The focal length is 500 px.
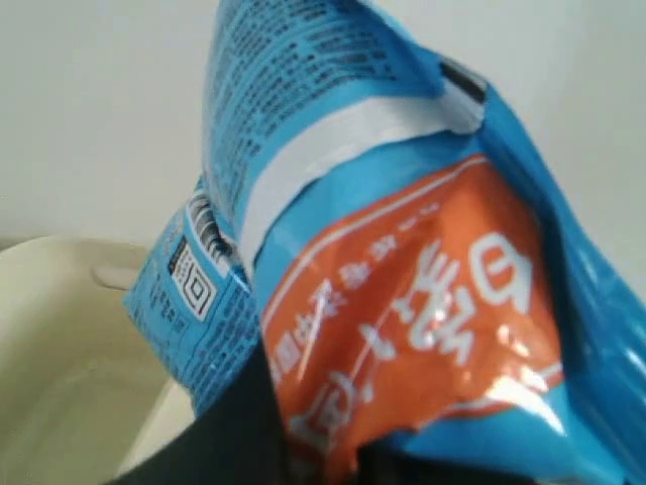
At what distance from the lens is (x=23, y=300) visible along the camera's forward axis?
376mm

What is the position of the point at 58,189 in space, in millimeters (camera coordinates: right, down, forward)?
(-185, -23, 352)

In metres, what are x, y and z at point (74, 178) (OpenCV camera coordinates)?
(-0.169, -0.030, 0.343)

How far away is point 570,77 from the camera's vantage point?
0.26 m

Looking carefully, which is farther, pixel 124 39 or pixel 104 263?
pixel 104 263

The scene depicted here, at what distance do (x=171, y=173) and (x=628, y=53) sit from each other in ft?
0.87

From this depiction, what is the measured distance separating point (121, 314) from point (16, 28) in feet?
0.75

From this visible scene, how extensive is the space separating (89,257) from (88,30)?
180 mm

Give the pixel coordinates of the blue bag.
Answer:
(404, 254)

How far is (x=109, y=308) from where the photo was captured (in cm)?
41.3

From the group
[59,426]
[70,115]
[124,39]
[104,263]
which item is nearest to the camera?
[59,426]

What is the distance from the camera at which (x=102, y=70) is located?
28.3 centimetres

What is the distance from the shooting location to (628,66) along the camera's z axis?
0.822ft

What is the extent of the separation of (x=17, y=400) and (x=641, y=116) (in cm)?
46.6

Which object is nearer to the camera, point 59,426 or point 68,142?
point 59,426

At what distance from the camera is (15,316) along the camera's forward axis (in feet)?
1.23

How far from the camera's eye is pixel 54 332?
0.41m

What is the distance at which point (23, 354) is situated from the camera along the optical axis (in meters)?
0.39
